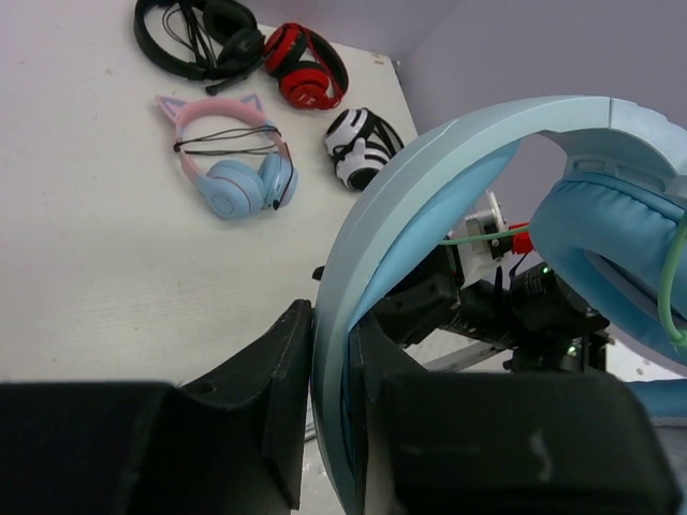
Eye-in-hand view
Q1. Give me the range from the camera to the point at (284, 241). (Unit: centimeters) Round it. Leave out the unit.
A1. 66

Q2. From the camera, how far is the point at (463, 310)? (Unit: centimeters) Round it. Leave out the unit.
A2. 36

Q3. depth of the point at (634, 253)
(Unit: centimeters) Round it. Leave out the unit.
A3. 15

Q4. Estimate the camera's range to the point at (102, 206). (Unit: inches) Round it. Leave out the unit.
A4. 21

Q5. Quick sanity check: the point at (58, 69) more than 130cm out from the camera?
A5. no

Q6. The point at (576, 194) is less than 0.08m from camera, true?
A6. no

